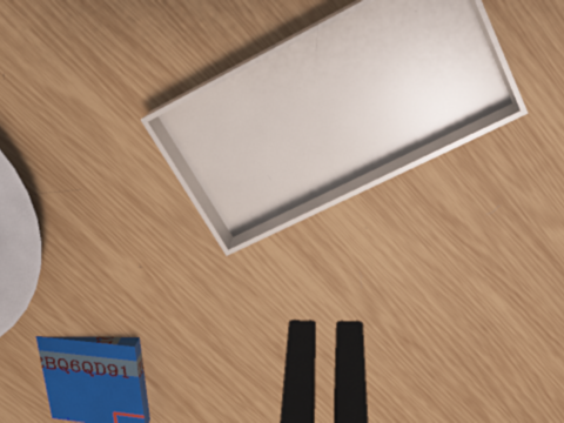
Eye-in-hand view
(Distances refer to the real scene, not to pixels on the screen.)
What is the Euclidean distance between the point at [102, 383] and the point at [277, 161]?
17 centimeters
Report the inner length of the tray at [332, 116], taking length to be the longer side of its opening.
16 centimeters
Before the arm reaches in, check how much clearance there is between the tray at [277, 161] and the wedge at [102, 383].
8 centimeters
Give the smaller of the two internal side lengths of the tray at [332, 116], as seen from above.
7 centimeters
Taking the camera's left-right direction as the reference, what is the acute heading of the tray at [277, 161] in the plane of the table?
29°
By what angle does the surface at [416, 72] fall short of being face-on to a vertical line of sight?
0°
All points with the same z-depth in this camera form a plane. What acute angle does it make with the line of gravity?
68°
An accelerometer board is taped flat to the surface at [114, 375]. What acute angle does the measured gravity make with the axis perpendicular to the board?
9°
